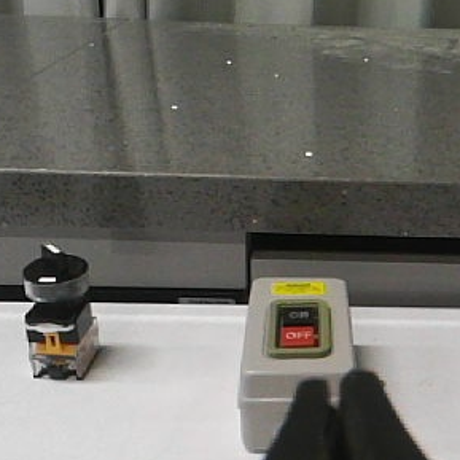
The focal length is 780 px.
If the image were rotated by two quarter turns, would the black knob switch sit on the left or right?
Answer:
Right.
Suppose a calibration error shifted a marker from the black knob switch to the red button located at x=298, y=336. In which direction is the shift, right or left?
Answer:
Right.
